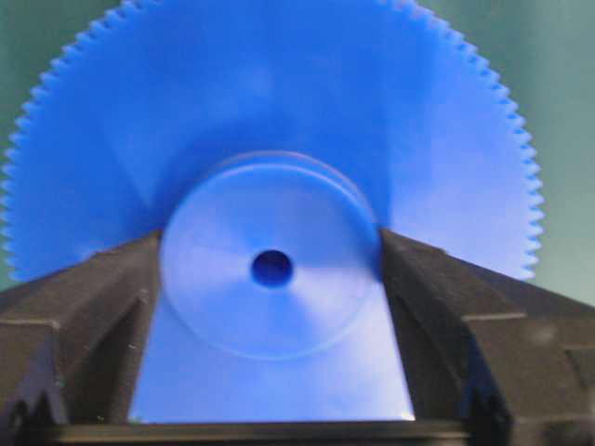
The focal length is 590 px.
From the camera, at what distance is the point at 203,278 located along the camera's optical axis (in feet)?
0.555

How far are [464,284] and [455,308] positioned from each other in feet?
0.036

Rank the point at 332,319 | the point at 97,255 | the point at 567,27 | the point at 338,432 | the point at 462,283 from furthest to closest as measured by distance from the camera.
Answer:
the point at 567,27, the point at 332,319, the point at 97,255, the point at 462,283, the point at 338,432

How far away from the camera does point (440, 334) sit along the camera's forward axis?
0.373ft

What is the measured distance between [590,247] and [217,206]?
17.3 centimetres

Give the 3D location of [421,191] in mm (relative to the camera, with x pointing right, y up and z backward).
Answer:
(43, 9, -190)

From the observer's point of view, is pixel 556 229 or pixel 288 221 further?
pixel 556 229

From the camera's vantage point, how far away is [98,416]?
0.409 ft

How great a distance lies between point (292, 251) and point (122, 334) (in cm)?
5.2

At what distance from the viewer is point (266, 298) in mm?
172

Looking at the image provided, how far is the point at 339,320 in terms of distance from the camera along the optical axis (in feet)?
0.572

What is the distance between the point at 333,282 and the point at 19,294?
86 mm

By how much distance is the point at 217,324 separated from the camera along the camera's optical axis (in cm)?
17.5

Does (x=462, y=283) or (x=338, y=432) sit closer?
(x=338, y=432)

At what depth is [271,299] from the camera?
0.172m

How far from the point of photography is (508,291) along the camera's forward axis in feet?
0.360

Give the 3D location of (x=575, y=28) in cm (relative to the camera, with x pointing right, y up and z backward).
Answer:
(10.9, 7.2, -22.1)

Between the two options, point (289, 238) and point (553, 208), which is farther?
point (553, 208)

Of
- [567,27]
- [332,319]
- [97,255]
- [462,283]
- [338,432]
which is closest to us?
[338,432]

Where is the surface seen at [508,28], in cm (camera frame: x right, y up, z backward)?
(8.4, 7.2, -22.2)

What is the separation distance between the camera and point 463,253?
197 millimetres

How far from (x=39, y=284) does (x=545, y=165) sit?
19.9 centimetres

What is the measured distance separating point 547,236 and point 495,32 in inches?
3.49
